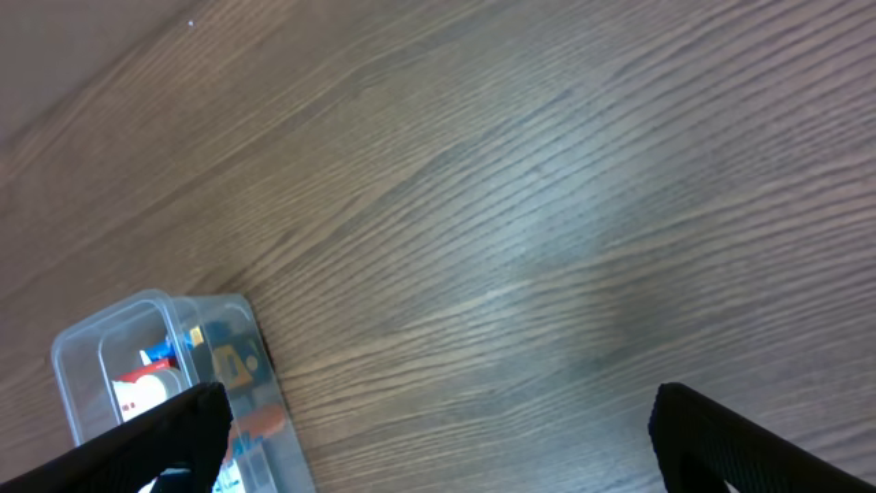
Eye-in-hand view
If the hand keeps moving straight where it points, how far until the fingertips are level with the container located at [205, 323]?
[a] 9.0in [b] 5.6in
a
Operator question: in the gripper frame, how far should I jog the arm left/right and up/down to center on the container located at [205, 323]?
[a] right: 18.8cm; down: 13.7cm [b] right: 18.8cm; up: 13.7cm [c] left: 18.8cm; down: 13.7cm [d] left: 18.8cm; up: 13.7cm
c
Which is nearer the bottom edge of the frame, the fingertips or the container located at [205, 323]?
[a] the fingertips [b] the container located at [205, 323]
a
